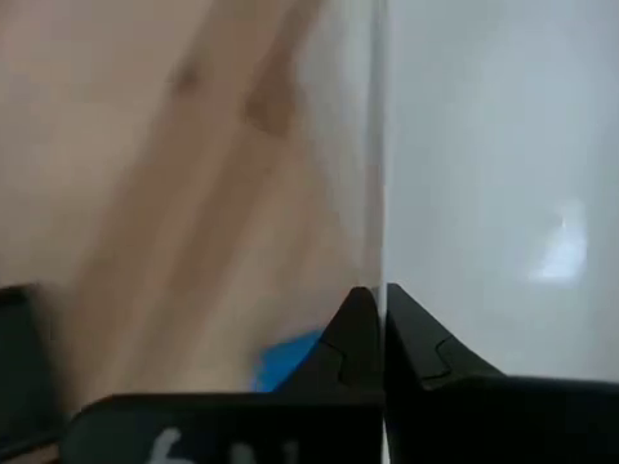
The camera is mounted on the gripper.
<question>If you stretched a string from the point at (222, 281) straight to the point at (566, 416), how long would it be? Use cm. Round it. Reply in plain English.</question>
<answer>The direct distance between the point at (222, 281) and the point at (566, 416) works out to 26 centimetres.</answer>
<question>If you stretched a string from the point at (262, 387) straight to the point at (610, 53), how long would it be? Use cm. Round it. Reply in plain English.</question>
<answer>The direct distance between the point at (262, 387) and the point at (610, 53) works out to 31 centimetres.</answer>
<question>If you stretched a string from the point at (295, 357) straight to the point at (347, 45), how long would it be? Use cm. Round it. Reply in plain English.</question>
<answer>The direct distance between the point at (295, 357) and the point at (347, 45) works out to 23 centimetres.</answer>
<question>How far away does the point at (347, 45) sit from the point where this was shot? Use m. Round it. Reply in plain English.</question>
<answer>The camera is separated from the point at (347, 45) by 0.30 metres.</answer>
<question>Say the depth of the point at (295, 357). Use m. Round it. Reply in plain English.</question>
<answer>In this image, the depth of the point at (295, 357) is roughly 0.29 metres.</answer>
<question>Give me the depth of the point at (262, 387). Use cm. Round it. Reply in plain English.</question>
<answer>From where the picture was taken, the point at (262, 387) is about 29 centimetres away.</answer>
